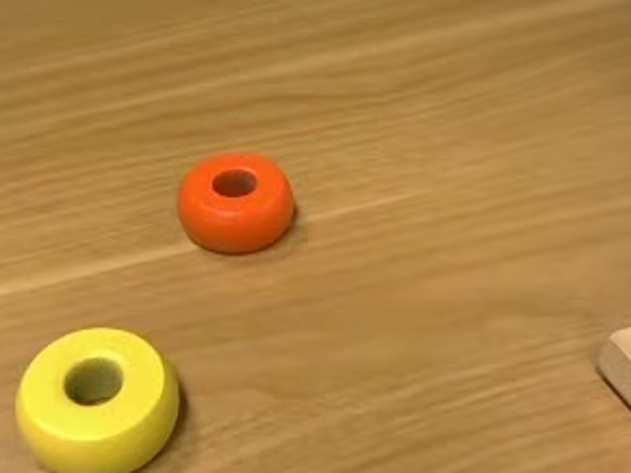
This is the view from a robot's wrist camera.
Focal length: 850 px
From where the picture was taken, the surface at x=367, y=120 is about 38 cm away.
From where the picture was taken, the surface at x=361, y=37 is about 44 cm away.
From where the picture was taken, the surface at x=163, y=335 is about 28 cm away.
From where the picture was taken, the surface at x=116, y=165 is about 36 cm away.
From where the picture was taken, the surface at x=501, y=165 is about 36 cm away.
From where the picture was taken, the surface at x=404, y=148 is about 37 cm away.
